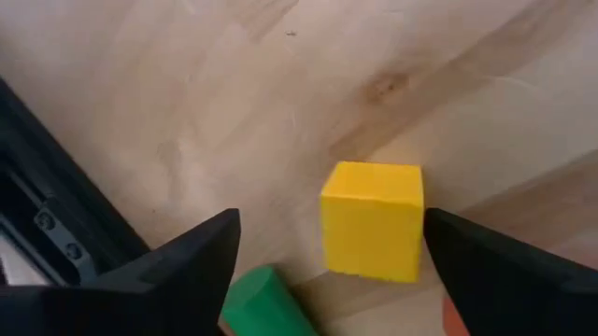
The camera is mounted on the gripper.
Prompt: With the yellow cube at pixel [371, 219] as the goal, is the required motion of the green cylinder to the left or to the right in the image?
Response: right

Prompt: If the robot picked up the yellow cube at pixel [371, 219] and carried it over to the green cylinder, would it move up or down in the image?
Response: down

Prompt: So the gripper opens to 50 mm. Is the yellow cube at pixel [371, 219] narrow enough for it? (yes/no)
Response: yes

